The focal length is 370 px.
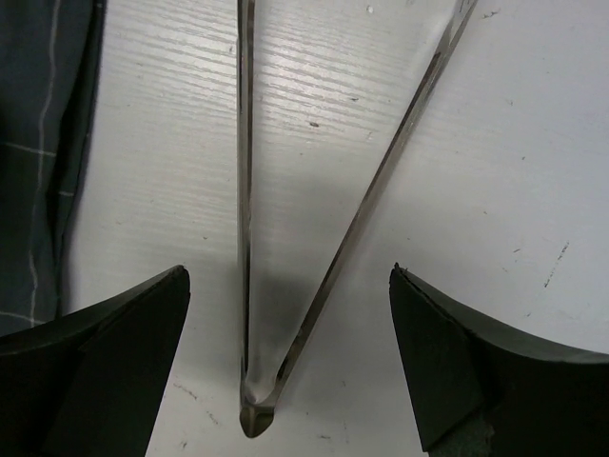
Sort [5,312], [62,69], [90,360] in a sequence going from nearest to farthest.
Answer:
[90,360] < [62,69] < [5,312]

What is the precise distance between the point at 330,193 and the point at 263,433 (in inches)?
5.67

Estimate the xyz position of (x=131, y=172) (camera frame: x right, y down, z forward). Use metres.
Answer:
(-0.085, -0.030, 0.183)

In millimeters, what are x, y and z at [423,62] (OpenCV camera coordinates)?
(55, -79, 170)

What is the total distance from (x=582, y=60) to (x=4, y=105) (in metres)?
0.267

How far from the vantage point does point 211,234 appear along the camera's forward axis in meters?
0.189

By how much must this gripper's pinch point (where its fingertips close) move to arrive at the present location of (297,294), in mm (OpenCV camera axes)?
(2, 15, 46)

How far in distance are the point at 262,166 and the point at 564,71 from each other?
0.148 metres

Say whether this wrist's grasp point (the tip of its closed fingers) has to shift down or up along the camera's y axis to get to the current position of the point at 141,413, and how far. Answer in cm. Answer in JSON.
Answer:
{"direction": "down", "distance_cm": 3.5}

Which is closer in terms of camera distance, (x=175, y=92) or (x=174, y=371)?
(x=175, y=92)

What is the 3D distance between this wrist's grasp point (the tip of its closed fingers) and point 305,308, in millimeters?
53

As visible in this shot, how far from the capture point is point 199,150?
0.591 feet

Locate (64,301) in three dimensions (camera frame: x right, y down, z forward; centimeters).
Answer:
(-12.9, 3.6, 19.7)

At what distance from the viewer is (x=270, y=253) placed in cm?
19.1

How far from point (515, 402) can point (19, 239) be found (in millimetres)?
212

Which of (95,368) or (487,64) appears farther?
(487,64)

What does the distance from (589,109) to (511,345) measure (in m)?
0.158

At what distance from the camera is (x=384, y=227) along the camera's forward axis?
187 mm

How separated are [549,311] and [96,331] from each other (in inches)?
8.29

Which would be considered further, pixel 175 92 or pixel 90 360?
pixel 175 92

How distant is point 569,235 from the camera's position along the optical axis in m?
0.187

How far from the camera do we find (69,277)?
0.639 feet

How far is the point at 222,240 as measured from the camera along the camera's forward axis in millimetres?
190

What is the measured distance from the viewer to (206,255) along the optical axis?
0.629 feet

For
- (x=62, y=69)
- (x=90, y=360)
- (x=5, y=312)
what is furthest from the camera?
(x=5, y=312)

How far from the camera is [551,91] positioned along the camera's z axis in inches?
6.79

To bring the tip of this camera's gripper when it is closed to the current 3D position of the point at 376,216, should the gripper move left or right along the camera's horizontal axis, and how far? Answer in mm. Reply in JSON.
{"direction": "right", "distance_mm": 42}
